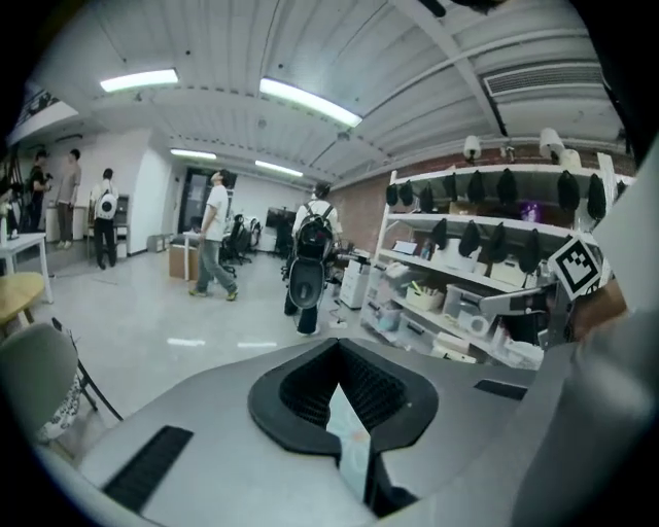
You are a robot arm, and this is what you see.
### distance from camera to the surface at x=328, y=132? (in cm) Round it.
That's 231 cm.

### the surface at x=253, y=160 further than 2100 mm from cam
Yes.

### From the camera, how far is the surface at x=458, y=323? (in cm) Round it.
I'd estimate 95 cm.

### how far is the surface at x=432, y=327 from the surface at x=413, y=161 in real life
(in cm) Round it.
Best guess: 243 cm.

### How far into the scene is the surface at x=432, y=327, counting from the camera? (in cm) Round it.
Looks like 119 cm.

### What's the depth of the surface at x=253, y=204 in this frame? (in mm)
Approximately 4697 mm.

